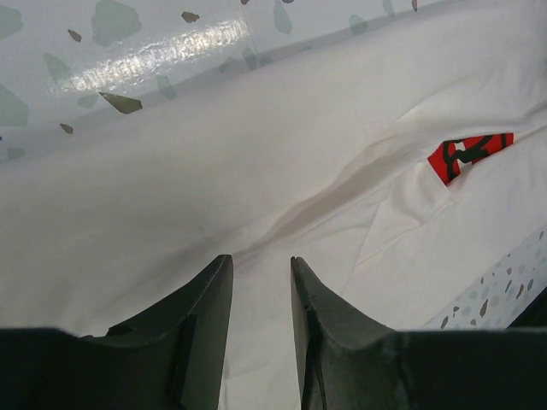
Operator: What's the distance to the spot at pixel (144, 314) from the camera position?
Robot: Somewhere near 84mm.
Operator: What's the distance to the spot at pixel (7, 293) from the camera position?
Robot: Somewhere near 146mm.
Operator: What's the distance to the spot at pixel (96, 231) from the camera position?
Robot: Somewhere near 157mm.
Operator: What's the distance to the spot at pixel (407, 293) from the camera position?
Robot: Somewhere near 285mm.
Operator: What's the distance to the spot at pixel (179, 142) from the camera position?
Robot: Somewhere near 164mm.
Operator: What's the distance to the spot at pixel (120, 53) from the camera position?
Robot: Somewhere near 146mm.
